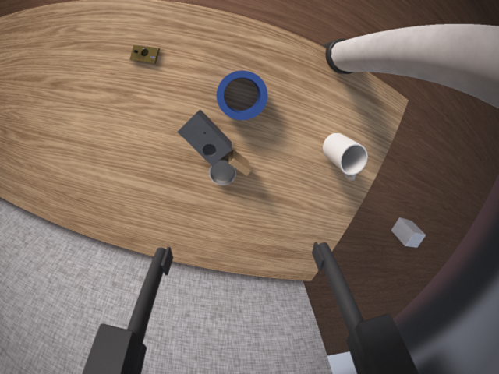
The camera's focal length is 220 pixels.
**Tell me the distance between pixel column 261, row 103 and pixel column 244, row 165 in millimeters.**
139

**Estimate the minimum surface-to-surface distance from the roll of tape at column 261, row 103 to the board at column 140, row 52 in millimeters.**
160

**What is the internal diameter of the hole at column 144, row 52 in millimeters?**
19

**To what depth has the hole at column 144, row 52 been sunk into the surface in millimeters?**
9

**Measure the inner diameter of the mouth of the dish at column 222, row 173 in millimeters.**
61

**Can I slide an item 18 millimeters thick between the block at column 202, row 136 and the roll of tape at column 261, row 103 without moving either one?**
Yes.

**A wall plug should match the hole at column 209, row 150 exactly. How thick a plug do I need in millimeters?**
28

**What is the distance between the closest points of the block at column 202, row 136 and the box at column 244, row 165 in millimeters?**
16

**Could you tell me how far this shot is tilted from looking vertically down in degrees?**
28

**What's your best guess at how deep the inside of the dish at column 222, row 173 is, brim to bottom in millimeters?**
15

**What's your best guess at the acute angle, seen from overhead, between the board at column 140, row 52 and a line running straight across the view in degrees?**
18

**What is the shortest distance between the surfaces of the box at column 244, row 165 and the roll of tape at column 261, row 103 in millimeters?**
80

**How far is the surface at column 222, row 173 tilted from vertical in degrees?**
90

